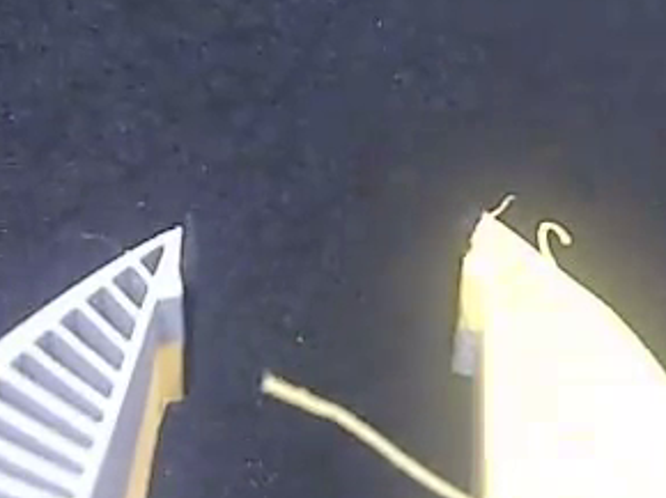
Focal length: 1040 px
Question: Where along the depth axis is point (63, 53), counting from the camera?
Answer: Approximately 23 cm.

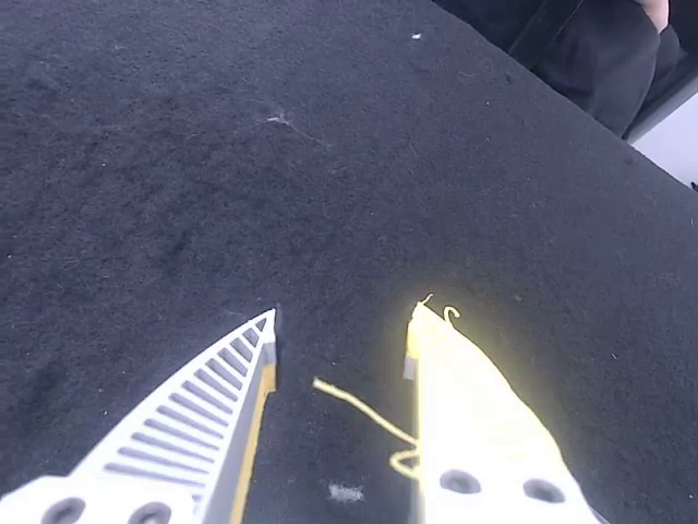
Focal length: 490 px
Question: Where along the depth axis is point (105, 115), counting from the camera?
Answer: Approximately 24 cm.

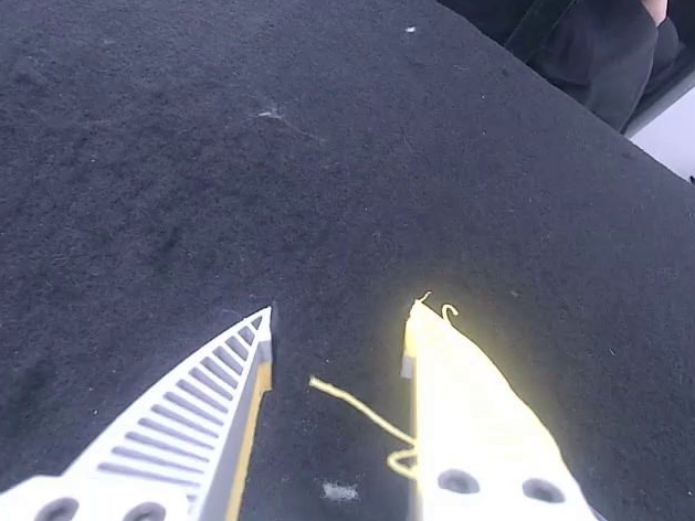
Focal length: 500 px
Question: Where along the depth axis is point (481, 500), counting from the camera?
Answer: Approximately 7 cm.

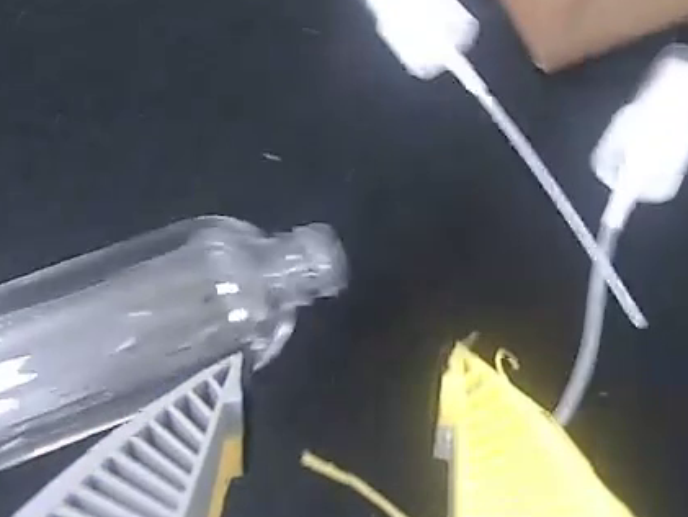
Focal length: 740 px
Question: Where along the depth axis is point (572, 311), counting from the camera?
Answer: Approximately 22 cm.

